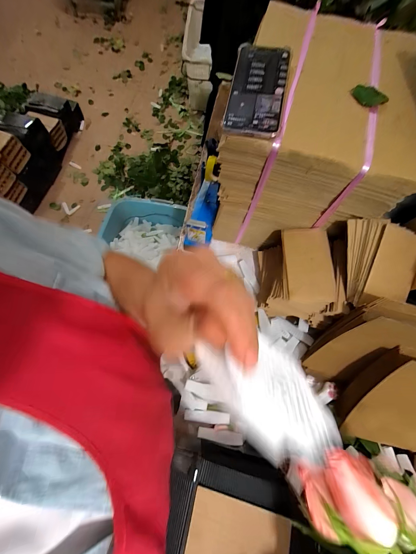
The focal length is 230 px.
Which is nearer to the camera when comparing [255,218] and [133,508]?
[133,508]

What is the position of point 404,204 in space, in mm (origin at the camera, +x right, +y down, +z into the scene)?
(369, -137, 438)

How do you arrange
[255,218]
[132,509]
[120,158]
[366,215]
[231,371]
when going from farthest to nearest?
[120,158] → [255,218] → [366,215] → [132,509] → [231,371]

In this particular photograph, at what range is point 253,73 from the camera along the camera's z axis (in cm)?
32.9

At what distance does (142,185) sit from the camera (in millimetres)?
1709

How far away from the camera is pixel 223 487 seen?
0.342m

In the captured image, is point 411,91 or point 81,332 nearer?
point 81,332

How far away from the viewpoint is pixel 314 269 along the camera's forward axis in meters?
0.412

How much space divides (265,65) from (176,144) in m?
1.983

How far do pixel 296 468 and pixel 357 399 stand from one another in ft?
0.984

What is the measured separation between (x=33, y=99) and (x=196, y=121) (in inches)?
50.41

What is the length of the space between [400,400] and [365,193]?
36.8 cm

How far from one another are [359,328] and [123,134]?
2362 millimetres

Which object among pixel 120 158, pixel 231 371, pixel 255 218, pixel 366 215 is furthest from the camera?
pixel 120 158

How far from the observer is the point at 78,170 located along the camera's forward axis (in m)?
1.757

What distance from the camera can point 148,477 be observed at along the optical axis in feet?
0.582

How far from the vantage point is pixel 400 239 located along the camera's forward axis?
375 millimetres

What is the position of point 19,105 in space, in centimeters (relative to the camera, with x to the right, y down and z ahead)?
(-126.1, -114.9, 156.4)

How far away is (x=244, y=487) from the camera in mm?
340

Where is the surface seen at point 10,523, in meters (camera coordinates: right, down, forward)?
(-0.102, 0.128, 0.121)

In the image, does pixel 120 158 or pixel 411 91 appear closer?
pixel 411 91

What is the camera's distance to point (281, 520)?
322 millimetres

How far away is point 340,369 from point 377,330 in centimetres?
14.3
